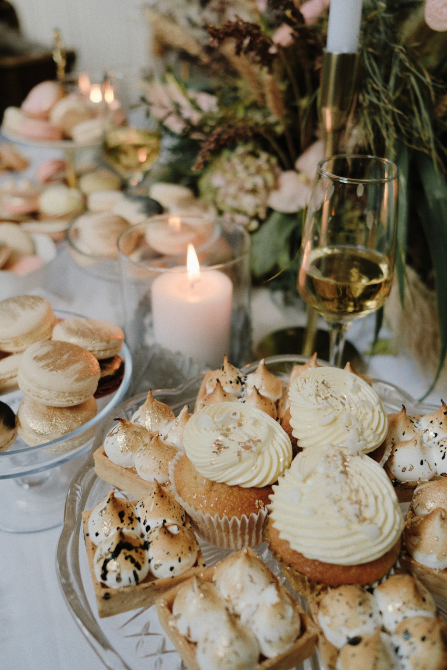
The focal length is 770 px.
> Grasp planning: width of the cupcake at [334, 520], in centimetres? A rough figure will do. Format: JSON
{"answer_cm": 7}
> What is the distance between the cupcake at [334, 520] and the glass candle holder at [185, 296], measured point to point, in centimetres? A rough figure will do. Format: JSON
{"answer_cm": 25}
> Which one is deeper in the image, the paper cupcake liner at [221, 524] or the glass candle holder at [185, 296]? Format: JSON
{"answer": "glass candle holder"}
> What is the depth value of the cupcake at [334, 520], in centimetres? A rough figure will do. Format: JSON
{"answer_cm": 41}
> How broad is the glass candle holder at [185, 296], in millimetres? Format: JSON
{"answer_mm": 135}
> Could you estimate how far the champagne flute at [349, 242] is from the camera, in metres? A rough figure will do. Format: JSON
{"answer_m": 0.58}
